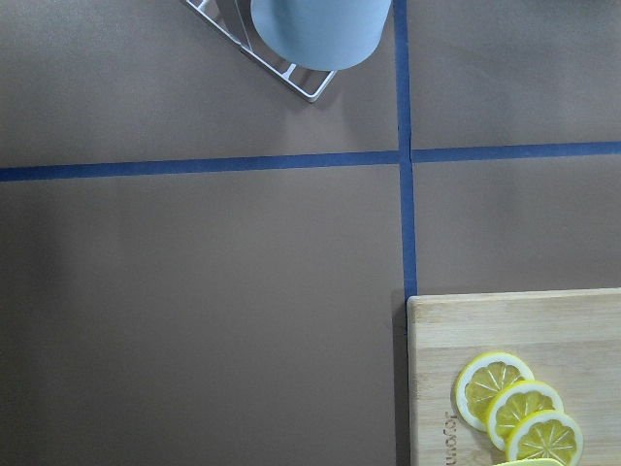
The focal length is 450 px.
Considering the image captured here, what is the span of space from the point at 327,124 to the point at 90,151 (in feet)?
0.583

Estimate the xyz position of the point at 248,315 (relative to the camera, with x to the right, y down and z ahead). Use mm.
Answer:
(-47, 60, 341)

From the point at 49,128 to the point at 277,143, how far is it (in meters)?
0.170

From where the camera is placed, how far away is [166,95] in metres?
0.336

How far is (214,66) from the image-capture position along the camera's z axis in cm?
33.6

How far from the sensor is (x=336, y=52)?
23.5 centimetres

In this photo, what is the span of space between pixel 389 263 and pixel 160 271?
0.566ft

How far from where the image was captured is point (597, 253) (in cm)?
34.3

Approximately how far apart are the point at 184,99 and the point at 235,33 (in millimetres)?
61

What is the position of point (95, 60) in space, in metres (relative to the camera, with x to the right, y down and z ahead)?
(-0.160, -0.130, 0.335)

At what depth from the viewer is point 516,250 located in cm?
34.2

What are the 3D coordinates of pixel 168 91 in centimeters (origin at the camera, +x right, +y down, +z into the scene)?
(-10.6, -10.7, 33.6)

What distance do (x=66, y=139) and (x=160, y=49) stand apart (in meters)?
0.097

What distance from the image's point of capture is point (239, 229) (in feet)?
1.113

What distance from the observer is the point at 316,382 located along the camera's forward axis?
1.125 feet

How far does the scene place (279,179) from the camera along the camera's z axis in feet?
1.112

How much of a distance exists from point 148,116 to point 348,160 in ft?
0.500

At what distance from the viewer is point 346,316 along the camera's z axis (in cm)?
34.2
